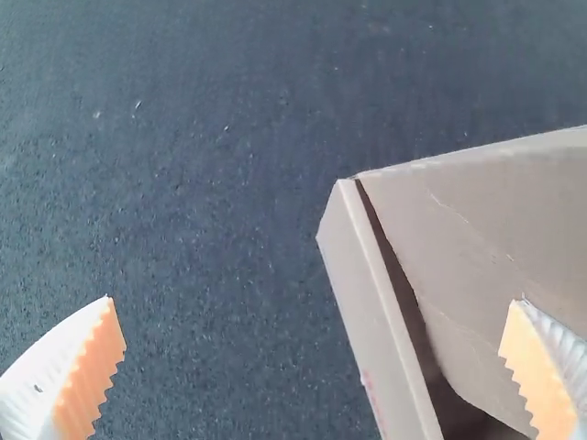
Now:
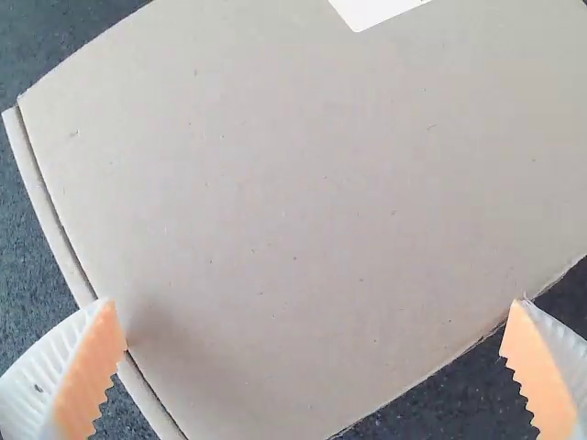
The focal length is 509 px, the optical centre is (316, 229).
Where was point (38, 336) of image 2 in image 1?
[204, 363]
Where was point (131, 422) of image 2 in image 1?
out of view
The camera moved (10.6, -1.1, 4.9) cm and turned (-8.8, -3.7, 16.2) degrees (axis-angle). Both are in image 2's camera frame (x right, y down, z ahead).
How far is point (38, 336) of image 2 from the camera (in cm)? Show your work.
Same point in image 1: (204, 363)
Lens distortion: too large to triangulate
Depth by eye ≈ 19.9 cm
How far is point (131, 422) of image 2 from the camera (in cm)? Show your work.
Same point in image 1: out of view, so can't triangulate
Depth by eye ≈ 19.3 cm
